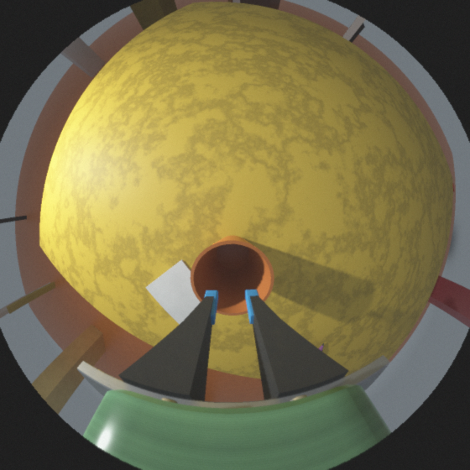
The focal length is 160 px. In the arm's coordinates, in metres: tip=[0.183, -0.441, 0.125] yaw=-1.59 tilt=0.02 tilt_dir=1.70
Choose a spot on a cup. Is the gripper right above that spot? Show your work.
Cup: pixel (232, 274)
Going straight down, the gripper lands at: (232, 254)
Error right in the image ≈ -0.001 m
Error up in the image ≈ -0.024 m
Image right, in the arm's axes = (cos(yaw), sin(yaw)) = (cos(-1.59), sin(-1.59)) = (-0.019, -1.000)
Image up, in the arm's axes = (-sin(yaw), cos(yaw)) = (1.000, -0.019)
Move = error right * image right + error up * image up = -0.001 * (-0.019, -1.000) + (-0.024) * (1.000, -0.019) = (-0.024, 0.001) m
Goal = tip + move = (0.183, -0.441) + (-0.024, 0.001) = (0.159, -0.440) m
Distance to move = sqrt((-0.024)^2 + 0.001^2) = 0.024 m
Lined up (within 0.02 m)? 0.024 >= 0.02, so no
